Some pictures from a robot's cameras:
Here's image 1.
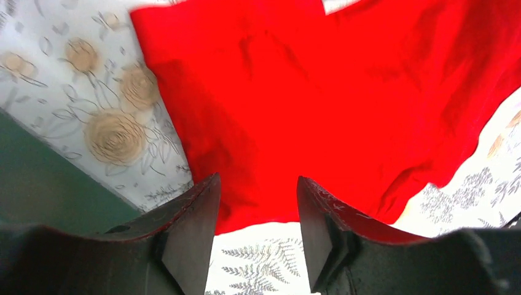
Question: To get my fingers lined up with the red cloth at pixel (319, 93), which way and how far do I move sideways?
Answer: Right by 4.6 centimeters

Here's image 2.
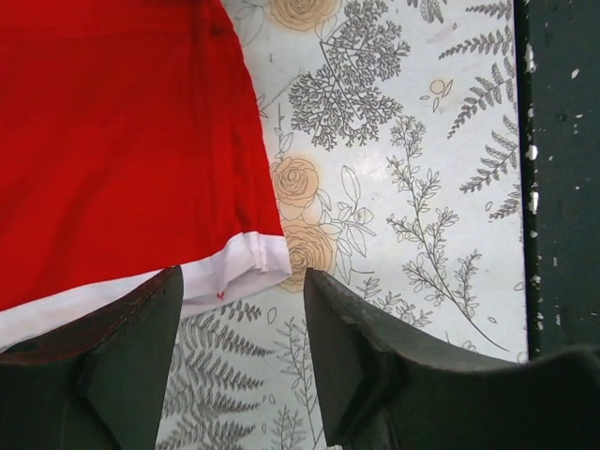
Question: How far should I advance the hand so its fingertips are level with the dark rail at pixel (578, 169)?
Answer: 6.9 centimeters

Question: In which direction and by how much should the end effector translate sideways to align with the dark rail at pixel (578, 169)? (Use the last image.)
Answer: Right by 16.8 centimeters

